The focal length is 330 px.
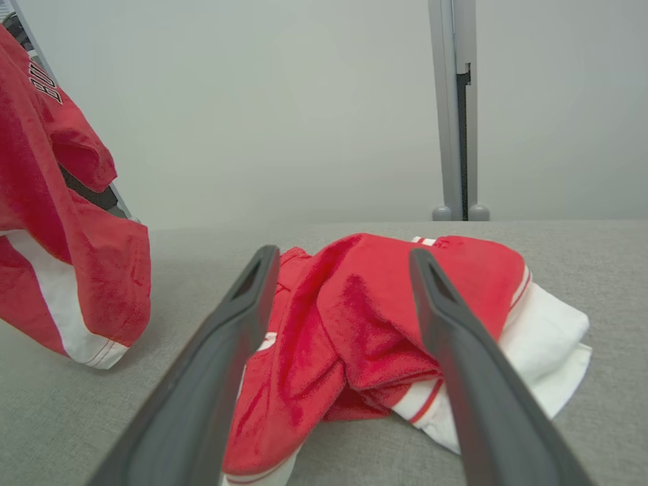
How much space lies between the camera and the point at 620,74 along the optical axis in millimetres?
433

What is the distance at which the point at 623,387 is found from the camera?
0.551ft

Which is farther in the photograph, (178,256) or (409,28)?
(409,28)

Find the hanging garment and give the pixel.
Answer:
(20, 202)

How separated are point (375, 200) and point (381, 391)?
1.855 ft

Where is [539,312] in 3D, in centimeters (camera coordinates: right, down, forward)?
(13.5, 4.4, 19.5)

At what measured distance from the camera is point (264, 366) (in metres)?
0.19

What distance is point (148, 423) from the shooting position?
57 mm

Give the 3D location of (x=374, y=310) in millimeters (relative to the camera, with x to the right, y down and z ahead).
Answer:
(26, 34, 168)

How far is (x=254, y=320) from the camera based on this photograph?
86 mm

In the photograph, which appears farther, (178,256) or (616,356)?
(178,256)

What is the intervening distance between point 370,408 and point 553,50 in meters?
0.56

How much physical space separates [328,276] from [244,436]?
0.09 m

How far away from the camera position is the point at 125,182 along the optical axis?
1029 mm

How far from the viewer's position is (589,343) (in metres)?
0.20

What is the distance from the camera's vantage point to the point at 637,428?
150 millimetres

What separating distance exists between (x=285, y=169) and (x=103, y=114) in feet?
1.82

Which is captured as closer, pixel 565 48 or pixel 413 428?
pixel 413 428
